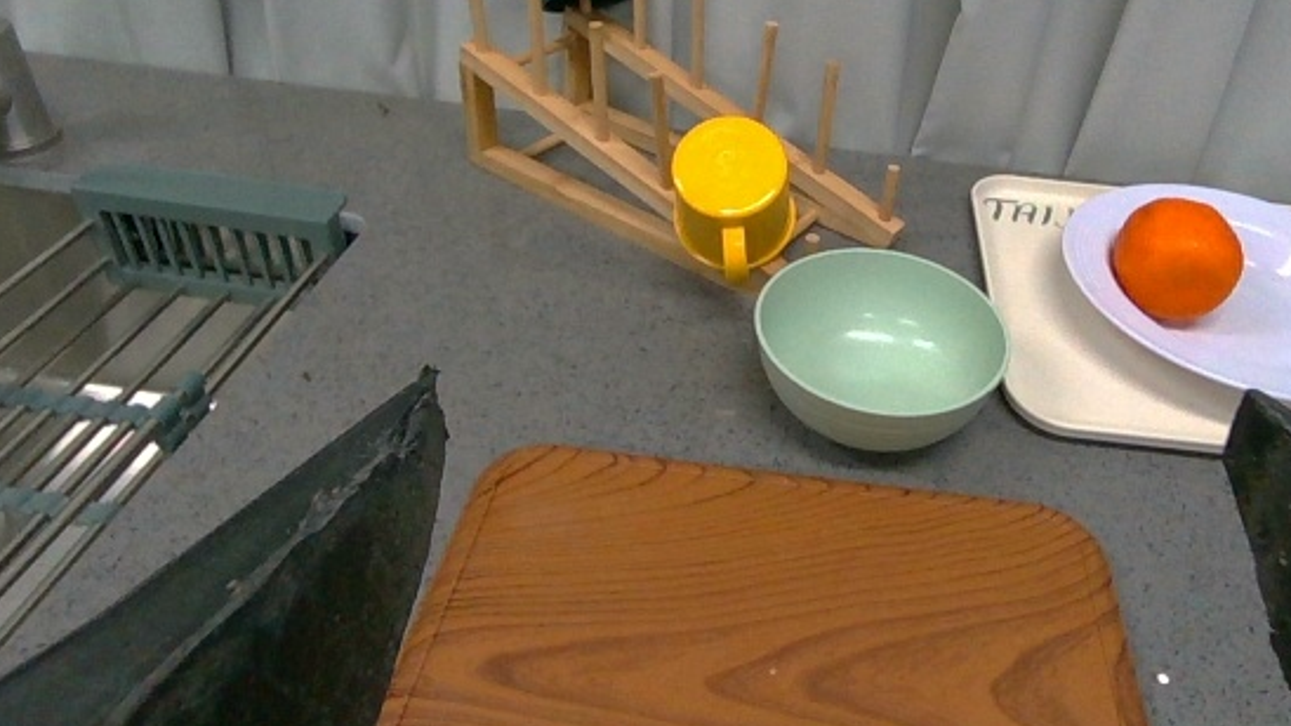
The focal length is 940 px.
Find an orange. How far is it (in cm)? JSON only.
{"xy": [1174, 255], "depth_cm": 57.2}
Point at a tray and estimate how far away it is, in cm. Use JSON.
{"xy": [1080, 378], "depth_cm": 56.0}
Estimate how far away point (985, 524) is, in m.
0.46
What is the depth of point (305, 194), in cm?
64.9
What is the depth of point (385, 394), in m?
0.52
